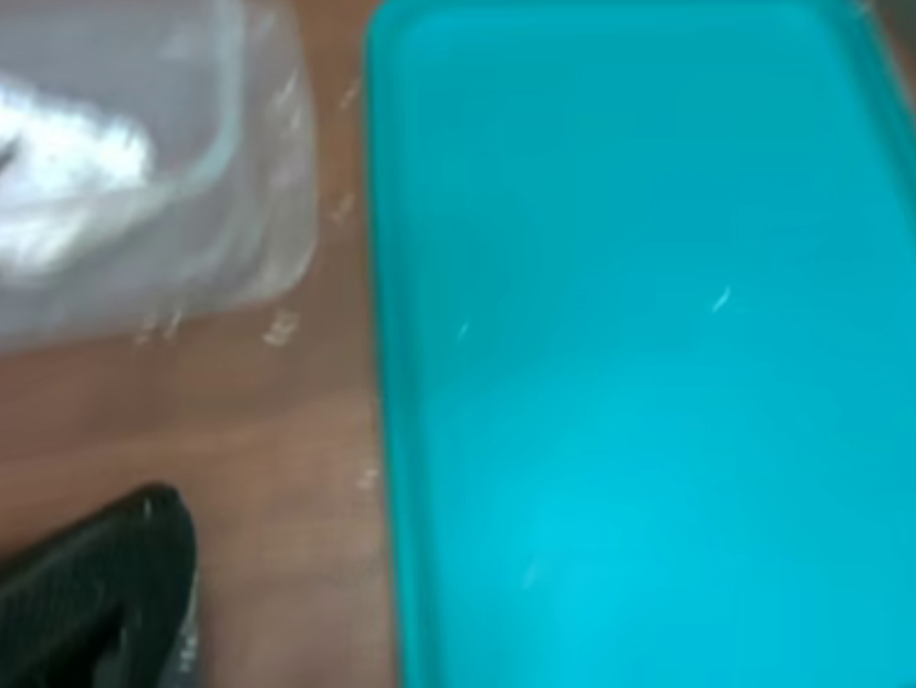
Looking at the image, is the teal tray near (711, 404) situated on the gripper's left or right?
=> Right.
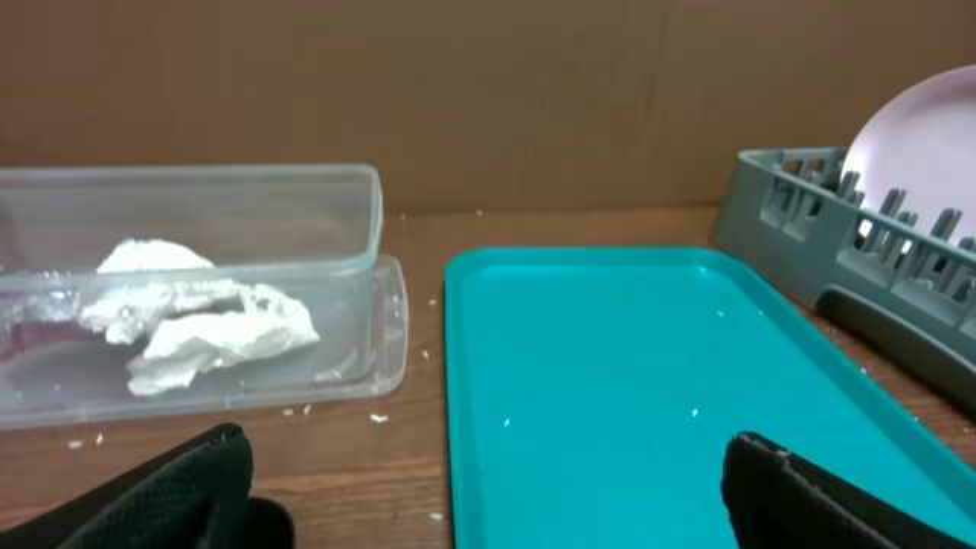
Looking at the image, is the teal tray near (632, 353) situated on the gripper's left or right?
=> Right.
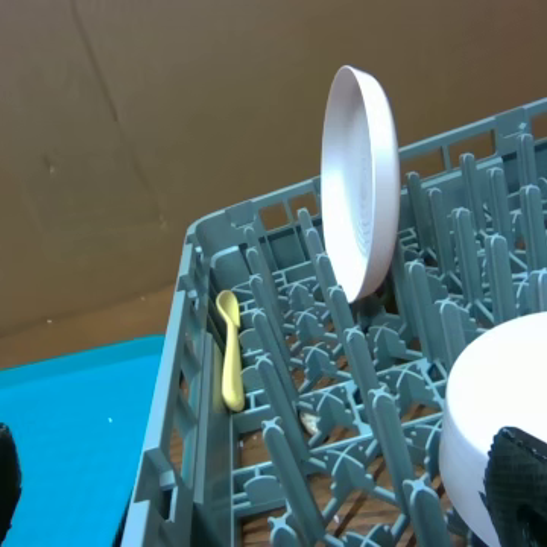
Looking at the image, is the yellow spoon situated on the gripper's left or right?
=> Left.
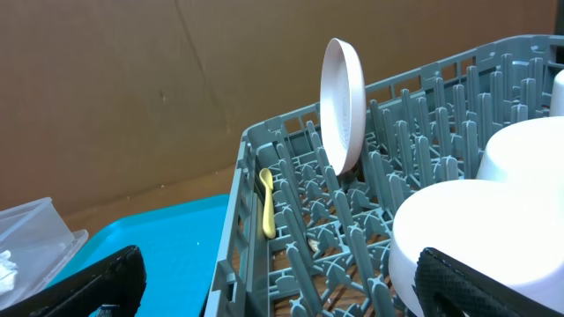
Looking at the image, is the yellow spoon situated on the gripper's left or right?
=> Left.
